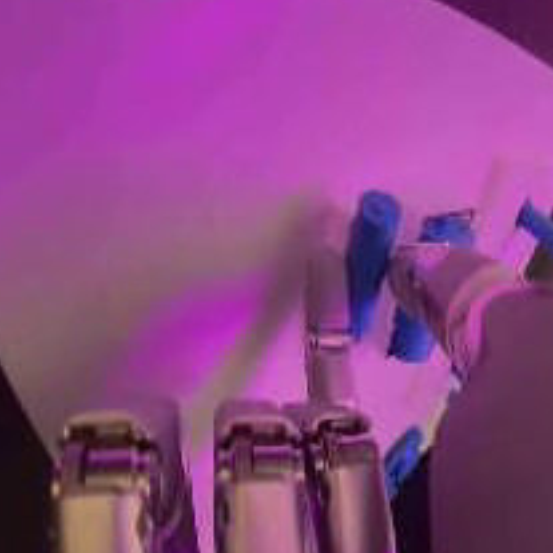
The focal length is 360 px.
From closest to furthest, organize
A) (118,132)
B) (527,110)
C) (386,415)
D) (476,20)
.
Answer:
(118,132)
(476,20)
(527,110)
(386,415)

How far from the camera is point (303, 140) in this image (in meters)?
0.111

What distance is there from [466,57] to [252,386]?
0.140 metres

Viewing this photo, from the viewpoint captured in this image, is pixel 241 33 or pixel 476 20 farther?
pixel 476 20

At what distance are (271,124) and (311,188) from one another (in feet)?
0.082

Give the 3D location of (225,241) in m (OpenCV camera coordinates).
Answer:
(-0.016, -0.009, 0.113)

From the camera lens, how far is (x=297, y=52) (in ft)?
0.315

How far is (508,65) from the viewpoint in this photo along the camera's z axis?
0.140m

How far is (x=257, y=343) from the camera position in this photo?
140 millimetres

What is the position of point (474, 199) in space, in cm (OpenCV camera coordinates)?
(10.4, -3.8, 17.5)

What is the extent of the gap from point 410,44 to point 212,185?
0.246ft

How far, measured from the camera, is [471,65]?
0.424ft

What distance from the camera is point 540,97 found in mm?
166

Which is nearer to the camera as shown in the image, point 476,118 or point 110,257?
point 110,257

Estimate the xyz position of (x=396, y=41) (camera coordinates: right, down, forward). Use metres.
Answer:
(0.035, -0.064, 0.108)

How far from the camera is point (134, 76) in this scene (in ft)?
0.260

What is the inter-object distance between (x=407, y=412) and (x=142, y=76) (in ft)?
0.904

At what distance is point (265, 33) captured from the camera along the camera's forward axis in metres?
0.089

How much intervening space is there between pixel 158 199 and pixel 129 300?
0.081 feet

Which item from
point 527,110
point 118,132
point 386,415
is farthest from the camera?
point 386,415

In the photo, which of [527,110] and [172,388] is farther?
[527,110]

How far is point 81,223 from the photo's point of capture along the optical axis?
0.086m

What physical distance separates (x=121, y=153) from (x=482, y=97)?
5.76 inches
